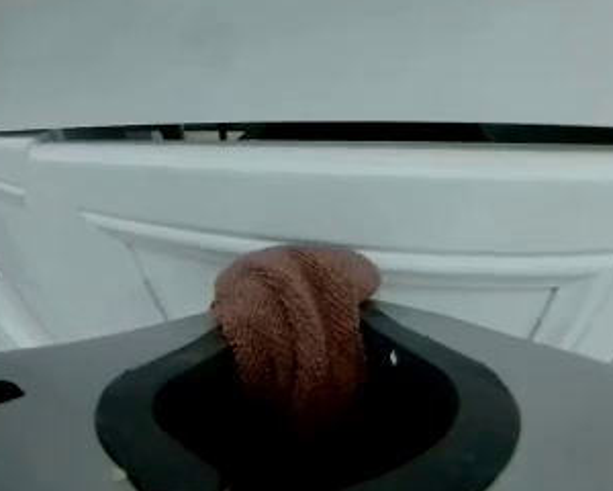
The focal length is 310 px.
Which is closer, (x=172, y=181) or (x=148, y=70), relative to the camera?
(x=148, y=70)

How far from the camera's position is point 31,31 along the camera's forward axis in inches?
3.19

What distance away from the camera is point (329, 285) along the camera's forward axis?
9.4 cm

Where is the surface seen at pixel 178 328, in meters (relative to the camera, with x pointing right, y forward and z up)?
(-0.035, 0.087, -0.024)

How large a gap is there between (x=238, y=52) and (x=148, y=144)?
0.054m

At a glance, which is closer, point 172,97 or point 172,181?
point 172,97

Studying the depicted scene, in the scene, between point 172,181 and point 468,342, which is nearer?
point 468,342

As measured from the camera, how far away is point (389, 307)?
100 mm

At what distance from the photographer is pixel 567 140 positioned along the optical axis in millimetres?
68

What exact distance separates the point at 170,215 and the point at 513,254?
12.4 cm

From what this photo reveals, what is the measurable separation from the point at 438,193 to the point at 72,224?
18.5 cm

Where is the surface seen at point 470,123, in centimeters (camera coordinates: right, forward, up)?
(4.4, 7.1, 3.0)

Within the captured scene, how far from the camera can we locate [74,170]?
4.86 inches

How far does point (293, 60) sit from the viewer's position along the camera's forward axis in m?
0.069

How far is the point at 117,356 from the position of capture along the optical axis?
71 mm

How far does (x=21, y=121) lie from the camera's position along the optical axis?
0.118 meters

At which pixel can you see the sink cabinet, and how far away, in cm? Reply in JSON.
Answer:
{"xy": [505, 211], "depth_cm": 8.0}

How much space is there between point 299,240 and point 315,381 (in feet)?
0.146

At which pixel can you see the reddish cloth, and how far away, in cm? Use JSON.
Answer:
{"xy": [291, 334], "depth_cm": 8.8}
